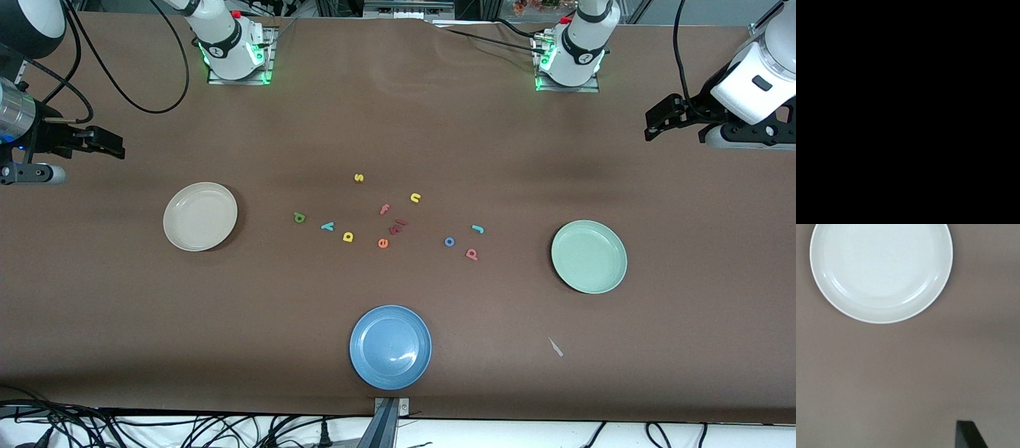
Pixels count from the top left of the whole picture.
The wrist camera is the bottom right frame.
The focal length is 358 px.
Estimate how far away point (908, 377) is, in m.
0.582
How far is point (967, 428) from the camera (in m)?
0.137
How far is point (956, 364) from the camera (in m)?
0.572
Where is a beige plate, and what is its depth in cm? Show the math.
Location: (880, 253)
Opposite edges: (809, 253), (953, 253)
Span in pixels = 953 - 809 = 144 px
Physical span ≈ 19.9 cm
Distance from the camera = focal length × physical span / span in pixels = 358 × 19.9 / 144 = 49.5 cm
